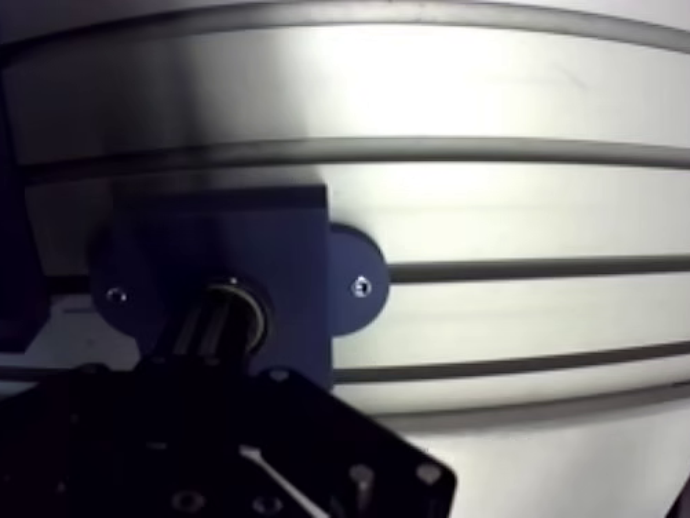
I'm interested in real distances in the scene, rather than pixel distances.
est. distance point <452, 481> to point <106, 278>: 15.4 cm
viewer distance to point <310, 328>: 18.5 cm
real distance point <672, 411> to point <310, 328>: 20.7 cm
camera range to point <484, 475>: 24.8 cm
